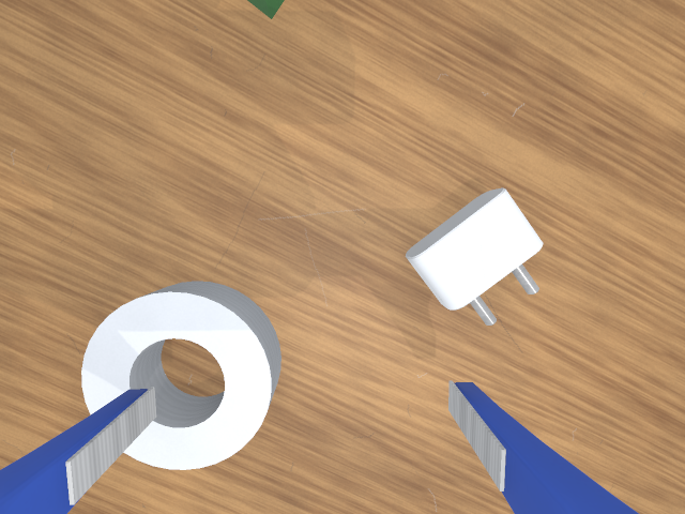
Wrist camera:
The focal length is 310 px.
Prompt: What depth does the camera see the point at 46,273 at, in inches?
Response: 4.6 in.

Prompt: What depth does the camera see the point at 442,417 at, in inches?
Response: 5.0 in.

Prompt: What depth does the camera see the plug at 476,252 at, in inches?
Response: 4.0 in.

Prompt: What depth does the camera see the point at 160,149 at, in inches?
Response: 4.5 in.

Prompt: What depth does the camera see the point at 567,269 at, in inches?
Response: 4.8 in.

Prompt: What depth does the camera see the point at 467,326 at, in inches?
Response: 4.9 in.

